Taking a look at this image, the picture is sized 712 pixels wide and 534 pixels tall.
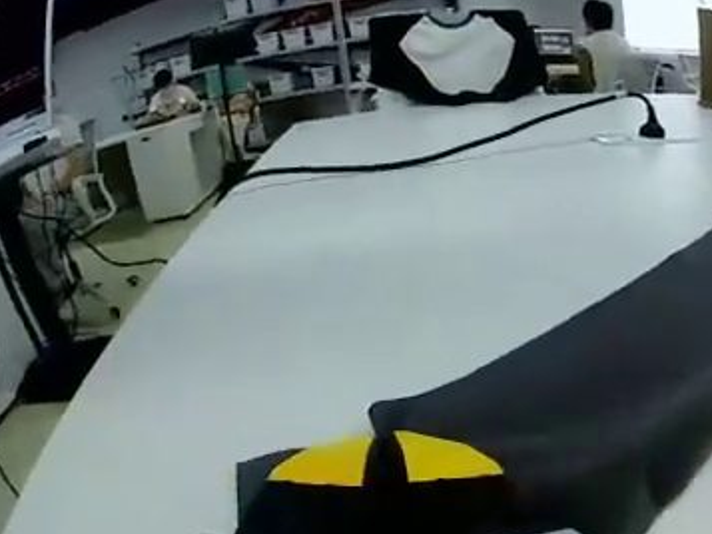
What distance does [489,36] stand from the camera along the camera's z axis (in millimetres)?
968

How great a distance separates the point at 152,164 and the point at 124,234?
647mm

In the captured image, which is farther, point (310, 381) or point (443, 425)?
point (310, 381)

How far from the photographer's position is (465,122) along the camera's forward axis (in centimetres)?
64.4

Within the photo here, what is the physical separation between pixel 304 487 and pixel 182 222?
327.9 cm

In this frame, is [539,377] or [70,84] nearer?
[539,377]

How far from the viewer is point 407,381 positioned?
0.148m

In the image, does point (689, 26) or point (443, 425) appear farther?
point (689, 26)

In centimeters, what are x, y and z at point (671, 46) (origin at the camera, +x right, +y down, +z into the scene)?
(267.9, -189.0, 247.1)

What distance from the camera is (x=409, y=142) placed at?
541mm

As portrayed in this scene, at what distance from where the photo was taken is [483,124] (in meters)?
0.604

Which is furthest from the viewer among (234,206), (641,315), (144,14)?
(144,14)

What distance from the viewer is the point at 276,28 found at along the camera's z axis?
177.13 inches

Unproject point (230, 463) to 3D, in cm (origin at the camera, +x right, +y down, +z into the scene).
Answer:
(-4.3, 6.5, 12.4)

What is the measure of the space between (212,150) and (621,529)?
12.913 feet

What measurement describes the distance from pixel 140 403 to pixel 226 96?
3635 millimetres

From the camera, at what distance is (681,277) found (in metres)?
0.162

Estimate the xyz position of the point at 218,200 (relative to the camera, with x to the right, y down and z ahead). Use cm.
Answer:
(-114.4, -54.1, 331.3)

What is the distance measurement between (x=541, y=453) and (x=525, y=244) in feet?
0.486

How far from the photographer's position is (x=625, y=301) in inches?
6.29

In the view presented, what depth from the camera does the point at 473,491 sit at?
0.245 ft

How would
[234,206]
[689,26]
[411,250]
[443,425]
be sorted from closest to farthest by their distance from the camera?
[443,425], [411,250], [234,206], [689,26]

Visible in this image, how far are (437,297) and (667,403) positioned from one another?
11.4cm
